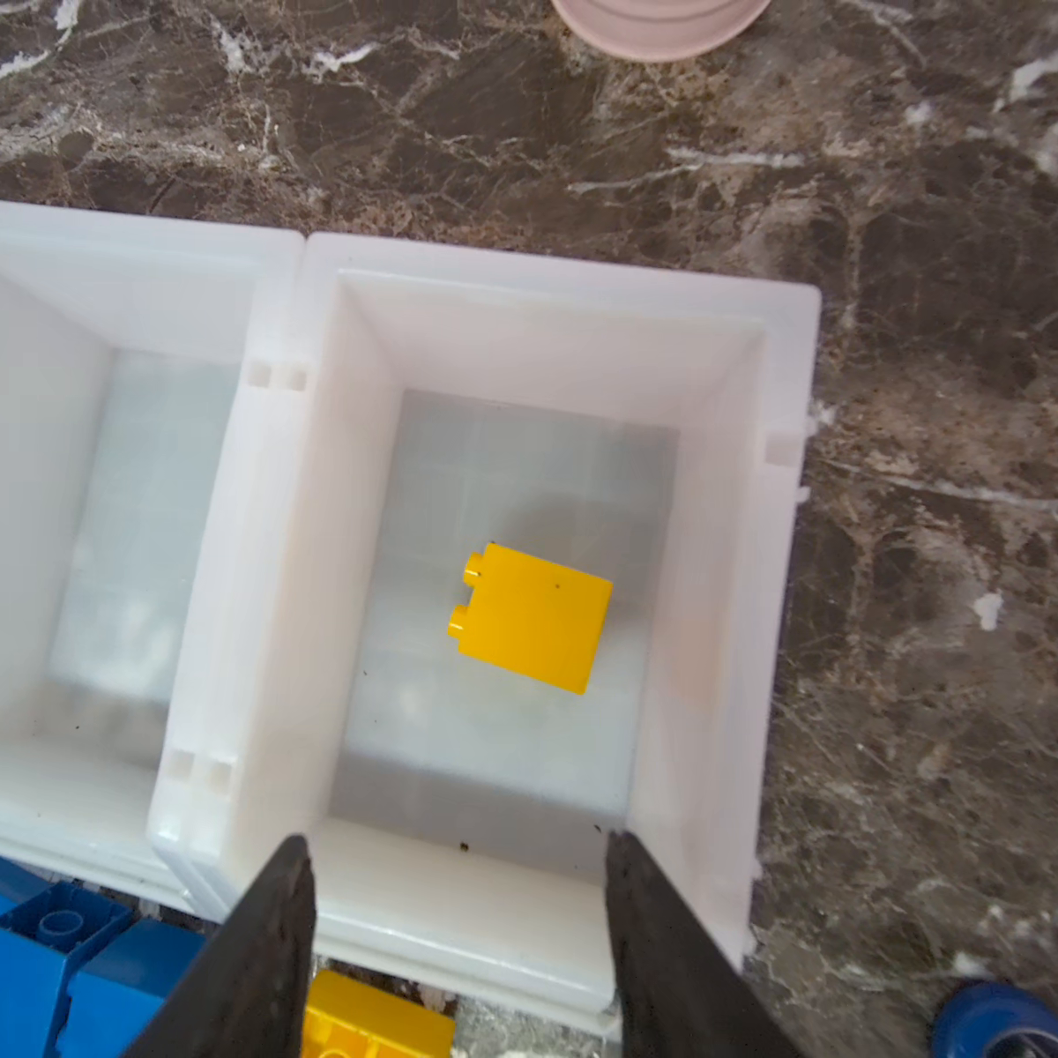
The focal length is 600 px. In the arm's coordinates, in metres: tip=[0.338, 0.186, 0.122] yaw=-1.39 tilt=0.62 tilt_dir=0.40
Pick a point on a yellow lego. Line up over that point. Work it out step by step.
Yellow lego: at (527, 626)
Going straight down, the gripper lands at: (500, 735)
Error right in the picture ≈ 0.010 m
Error up in the picture ≈ 0.035 m
Picture right, in the arm's axes = (cos(yaw), sin(yaw)) = (cos(-1.39), sin(-1.39)) = (0.180, -0.984)
Picture up, in the arm's axes = (-sin(yaw), cos(yaw)) = (0.984, 0.180)
Move = error right × picture right + error up × picture up = 0.010 × (0.180, -0.984) + 0.035 × (0.984, 0.180) = (0.036, -0.004) m
Target = tip + move = (0.338, 0.186) + (0.036, -0.004) = (0.374, 0.182) m
Length of the move = √(0.036² + (-0.004)²) = 0.036 m
Already lined up (within 0.02 m)? 0.036 ≥ 0.02, so no
